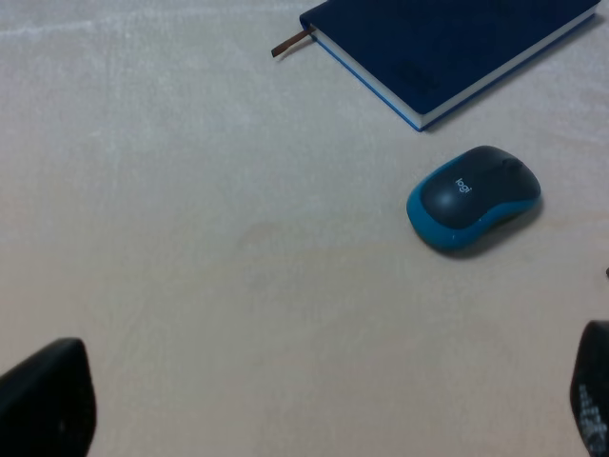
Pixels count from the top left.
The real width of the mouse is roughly 5.5 cm.
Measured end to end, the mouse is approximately 8.7 cm.
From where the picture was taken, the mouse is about 37.9 cm away.
